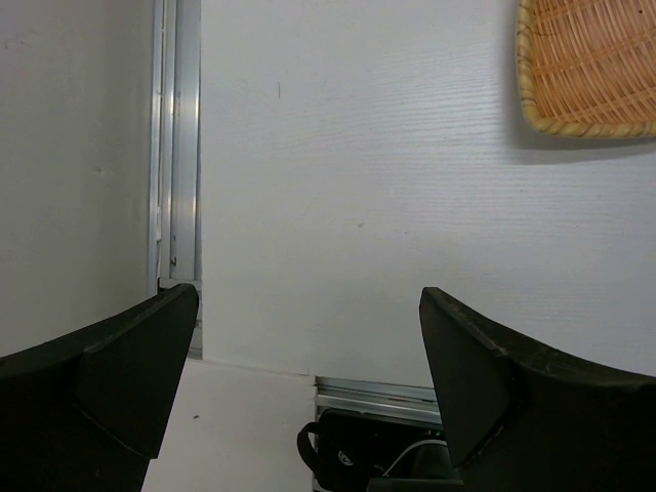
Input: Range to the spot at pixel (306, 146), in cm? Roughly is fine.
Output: Roughly 35 cm.
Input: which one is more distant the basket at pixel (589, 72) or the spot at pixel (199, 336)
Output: The spot at pixel (199, 336).
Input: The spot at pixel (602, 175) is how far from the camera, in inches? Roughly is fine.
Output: Roughly 11 in.
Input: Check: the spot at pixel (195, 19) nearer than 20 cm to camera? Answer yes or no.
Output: No.
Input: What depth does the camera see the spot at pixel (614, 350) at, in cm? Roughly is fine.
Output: Roughly 29 cm.
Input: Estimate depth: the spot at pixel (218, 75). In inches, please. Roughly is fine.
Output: Roughly 15 in.
